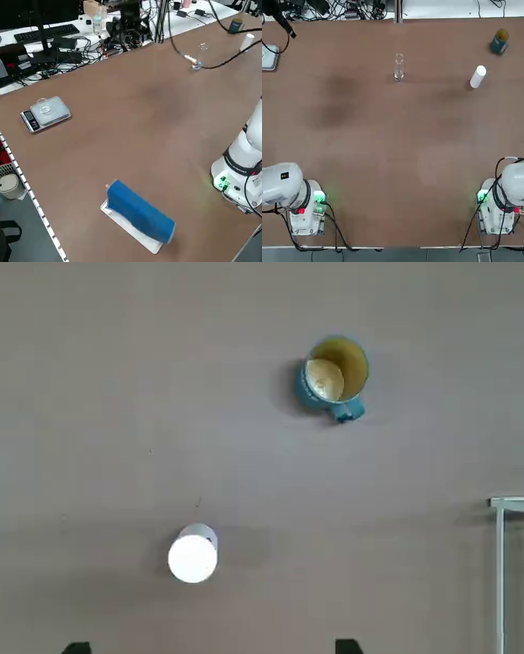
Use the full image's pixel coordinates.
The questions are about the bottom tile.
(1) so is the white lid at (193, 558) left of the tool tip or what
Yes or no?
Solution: Yes
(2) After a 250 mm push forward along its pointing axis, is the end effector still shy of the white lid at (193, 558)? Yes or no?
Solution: Yes
